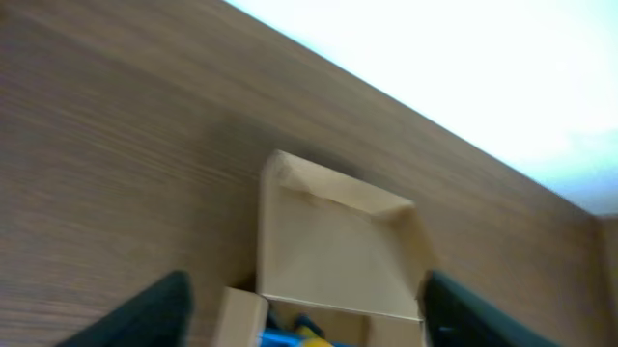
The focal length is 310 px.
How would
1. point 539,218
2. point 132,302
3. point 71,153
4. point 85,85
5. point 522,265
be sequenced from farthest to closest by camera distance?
1. point 539,218
2. point 522,265
3. point 85,85
4. point 71,153
5. point 132,302

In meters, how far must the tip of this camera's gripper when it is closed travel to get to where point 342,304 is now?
0.212

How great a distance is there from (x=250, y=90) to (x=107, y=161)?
0.618ft

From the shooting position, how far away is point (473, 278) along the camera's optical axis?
53.2cm

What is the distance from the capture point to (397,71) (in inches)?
19.12

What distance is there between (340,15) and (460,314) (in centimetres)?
41.5

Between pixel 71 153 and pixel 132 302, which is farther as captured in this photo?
pixel 71 153

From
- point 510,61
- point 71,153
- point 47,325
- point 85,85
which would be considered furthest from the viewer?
point 510,61

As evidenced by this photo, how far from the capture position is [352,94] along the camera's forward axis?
50.1 centimetres

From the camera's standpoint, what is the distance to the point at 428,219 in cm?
51.4

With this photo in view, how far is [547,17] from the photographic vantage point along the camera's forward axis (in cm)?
36.0

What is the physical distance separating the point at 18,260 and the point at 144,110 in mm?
176

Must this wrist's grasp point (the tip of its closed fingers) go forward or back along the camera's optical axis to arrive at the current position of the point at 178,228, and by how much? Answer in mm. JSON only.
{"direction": "forward", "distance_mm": 233}

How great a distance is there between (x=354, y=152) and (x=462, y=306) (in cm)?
40.8

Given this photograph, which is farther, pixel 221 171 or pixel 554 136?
pixel 554 136

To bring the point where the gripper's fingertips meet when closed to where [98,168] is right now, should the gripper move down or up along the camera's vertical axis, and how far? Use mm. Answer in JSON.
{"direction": "up", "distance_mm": 40}

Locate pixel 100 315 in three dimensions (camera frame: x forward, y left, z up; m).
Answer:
(0.280, 0.188, -0.128)

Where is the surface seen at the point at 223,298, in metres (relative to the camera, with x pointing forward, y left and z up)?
(0.332, 0.092, -0.132)

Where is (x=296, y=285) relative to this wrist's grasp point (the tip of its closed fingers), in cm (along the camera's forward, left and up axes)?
(17.8, 1.0, -6.4)

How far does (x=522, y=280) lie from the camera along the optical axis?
598 mm

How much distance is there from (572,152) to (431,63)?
0.370m

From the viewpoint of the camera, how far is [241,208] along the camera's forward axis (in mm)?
368

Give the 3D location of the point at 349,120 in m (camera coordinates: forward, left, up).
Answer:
(0.483, -0.060, 0.084)

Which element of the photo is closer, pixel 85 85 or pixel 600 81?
pixel 85 85

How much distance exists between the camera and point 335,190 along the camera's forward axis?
0.369 m

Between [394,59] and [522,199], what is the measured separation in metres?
0.454

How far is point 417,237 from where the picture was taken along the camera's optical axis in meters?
0.383
